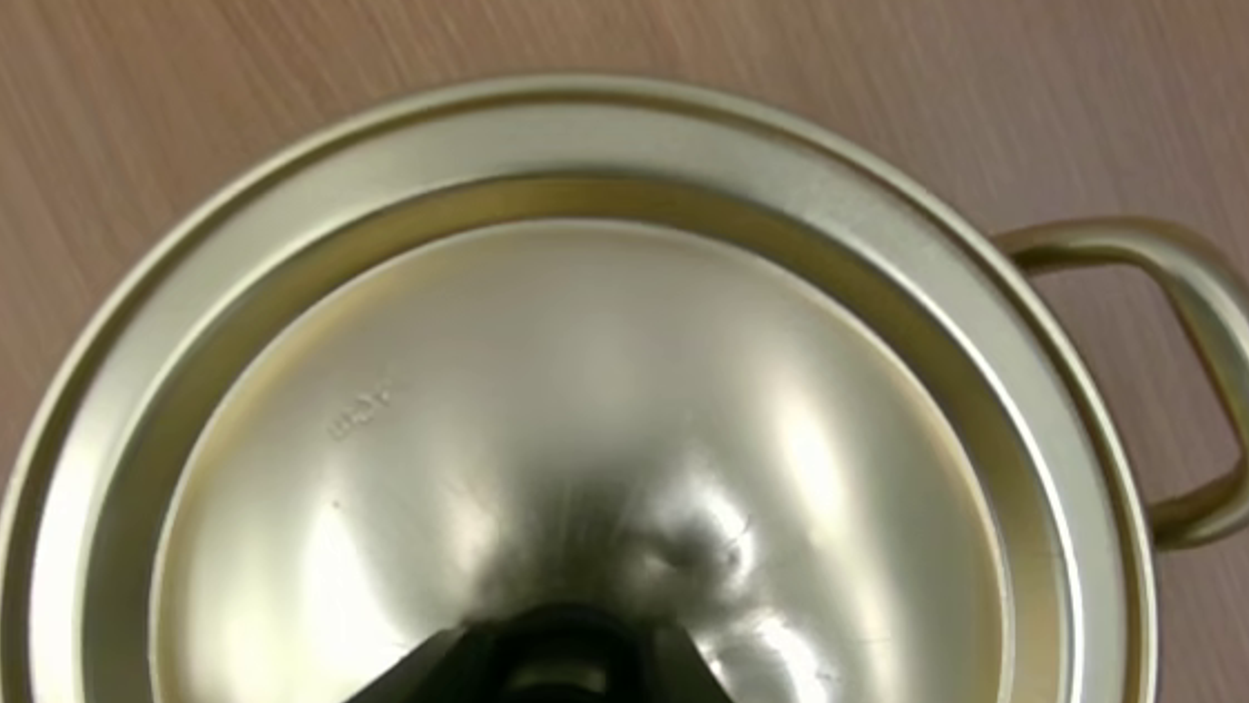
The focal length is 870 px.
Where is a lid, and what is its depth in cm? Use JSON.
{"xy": [628, 348], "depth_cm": 13.9}
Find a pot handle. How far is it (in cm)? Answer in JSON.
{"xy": [1227, 330], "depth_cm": 12.0}
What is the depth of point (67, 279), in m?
0.193
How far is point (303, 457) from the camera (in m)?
0.139
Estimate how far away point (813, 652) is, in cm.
14.4
